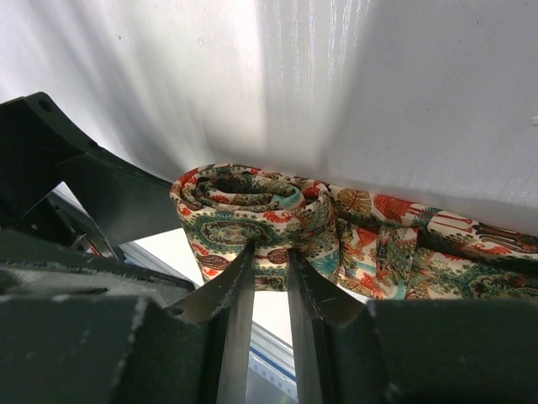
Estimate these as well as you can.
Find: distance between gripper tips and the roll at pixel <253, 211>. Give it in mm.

17 millimeters

